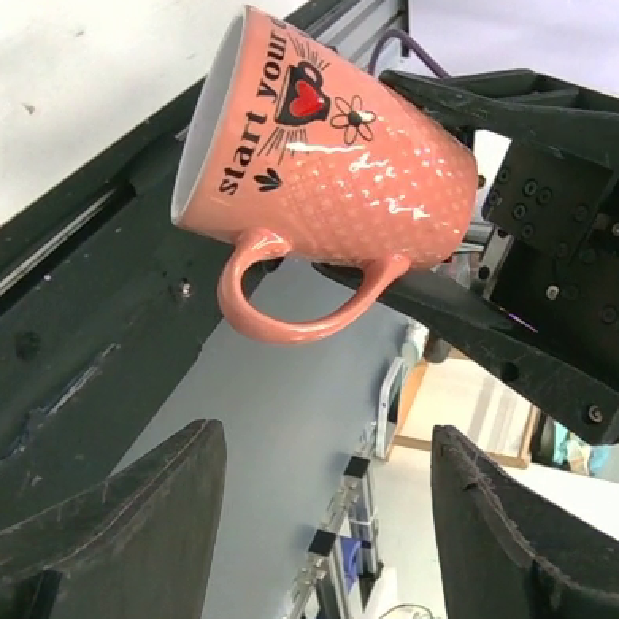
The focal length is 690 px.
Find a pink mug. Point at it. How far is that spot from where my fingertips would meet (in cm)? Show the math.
Where the fingertips would meet: pixel (326, 434), depth ≈ 14.9 cm
Pink mug: pixel (322, 176), depth ≈ 19.4 cm
Forward = object depth - fingertip depth = 19.4 - 14.9 = 4.5 cm
Right of the fingertips ≈ -0.3 cm
Down from the fingertips ≈ -6.8 cm
Total distance = √(forward² + right² + down²) = √(4.5² + (-0.3)² + (-6.8)²) = 8.2 cm
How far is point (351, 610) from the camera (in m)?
0.94
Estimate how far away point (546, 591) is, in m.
0.06
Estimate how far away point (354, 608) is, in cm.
95.2
